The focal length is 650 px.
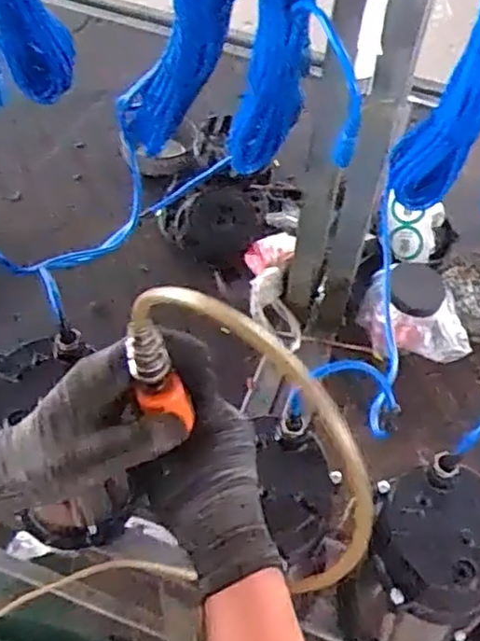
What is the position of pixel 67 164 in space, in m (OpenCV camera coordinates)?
(-0.313, -0.285, 1.186)

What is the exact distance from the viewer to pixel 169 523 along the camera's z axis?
18.88 inches

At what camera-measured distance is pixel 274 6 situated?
1.902ft

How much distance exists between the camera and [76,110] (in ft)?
3.96

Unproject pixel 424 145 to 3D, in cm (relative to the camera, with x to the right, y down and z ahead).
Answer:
(19.2, -18.2, 64.8)

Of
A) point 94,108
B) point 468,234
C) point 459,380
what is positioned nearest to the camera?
point 459,380

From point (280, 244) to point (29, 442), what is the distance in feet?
1.99

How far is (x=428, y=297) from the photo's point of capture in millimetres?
894

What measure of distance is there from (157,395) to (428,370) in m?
0.62

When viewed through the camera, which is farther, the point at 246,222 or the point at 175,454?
the point at 246,222

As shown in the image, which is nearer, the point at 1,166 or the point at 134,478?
the point at 134,478

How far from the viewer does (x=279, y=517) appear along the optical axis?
1.933 feet

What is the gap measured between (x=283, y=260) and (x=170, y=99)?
1.058ft

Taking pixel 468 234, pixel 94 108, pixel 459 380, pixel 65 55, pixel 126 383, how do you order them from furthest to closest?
pixel 94 108 > pixel 468 234 > pixel 459 380 > pixel 65 55 > pixel 126 383

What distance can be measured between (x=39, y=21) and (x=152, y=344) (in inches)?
19.28

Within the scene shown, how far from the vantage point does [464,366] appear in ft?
3.17

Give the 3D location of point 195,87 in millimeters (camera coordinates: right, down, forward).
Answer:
(-50, -258, 699)

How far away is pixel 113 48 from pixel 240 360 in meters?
0.93

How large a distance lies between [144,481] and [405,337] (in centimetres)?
51.3

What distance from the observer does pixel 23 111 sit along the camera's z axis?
118.8 cm

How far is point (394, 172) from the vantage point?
2.273ft

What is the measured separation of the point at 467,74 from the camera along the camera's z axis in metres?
0.56
